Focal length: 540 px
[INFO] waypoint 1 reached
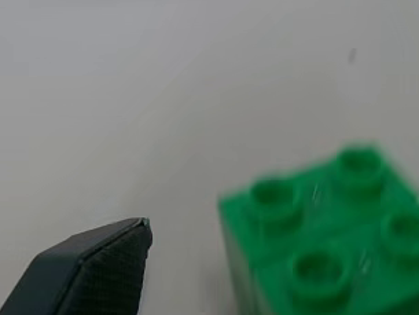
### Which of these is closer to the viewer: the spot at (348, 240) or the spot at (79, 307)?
spot at (79, 307)

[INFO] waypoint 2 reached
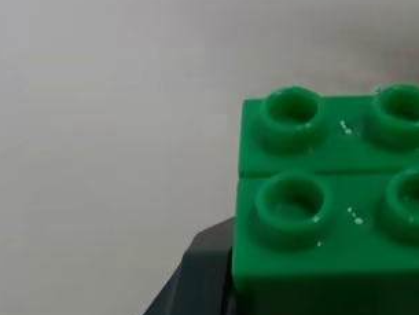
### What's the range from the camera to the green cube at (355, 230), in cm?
6.9

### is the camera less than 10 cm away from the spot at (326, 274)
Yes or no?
yes

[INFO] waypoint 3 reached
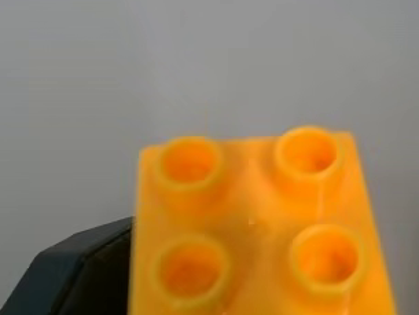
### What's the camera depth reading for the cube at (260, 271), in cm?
7.2

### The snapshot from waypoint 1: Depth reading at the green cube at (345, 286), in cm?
8.1

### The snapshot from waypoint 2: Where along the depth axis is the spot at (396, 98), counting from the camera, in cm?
8.1

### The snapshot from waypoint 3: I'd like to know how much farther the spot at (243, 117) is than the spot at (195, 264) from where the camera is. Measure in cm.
6.0

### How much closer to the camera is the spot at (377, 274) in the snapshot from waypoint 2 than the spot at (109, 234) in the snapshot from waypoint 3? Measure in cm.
2.2

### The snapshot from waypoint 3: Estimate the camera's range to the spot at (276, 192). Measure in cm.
8.0

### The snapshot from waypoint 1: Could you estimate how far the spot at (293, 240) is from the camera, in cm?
9.4

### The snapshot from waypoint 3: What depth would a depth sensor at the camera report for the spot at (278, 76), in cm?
14.0

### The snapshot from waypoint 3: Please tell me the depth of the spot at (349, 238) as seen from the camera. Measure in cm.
6.8

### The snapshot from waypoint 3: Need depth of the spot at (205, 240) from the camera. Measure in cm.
7.1

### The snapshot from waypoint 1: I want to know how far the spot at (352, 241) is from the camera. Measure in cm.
9.2

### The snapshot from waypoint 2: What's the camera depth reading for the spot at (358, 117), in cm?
8.3

